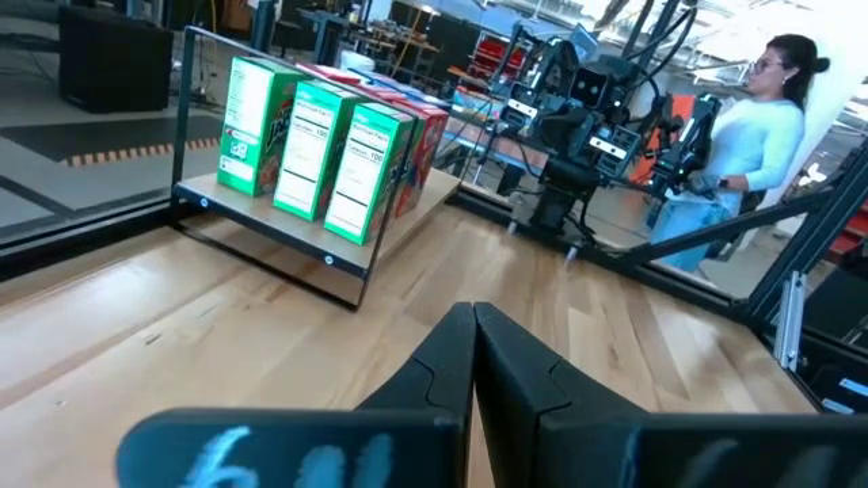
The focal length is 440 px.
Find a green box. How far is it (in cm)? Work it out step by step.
Position in the image: (377, 137)
Opposite edges: (350, 240), (387, 105)
Size in the image = √((387 − 350)² + (240 − 105)²) = 140 px
True size ≈ 12.5 cm
Distance from the camera = focal length × true size ÷ size in the image = 440 × 12.5 ÷ 140 = 39.3 cm
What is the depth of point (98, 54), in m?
2.686
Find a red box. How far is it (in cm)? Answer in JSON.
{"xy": [431, 115], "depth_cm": 45.9}
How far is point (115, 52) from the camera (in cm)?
277.8
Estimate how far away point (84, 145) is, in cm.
239.2
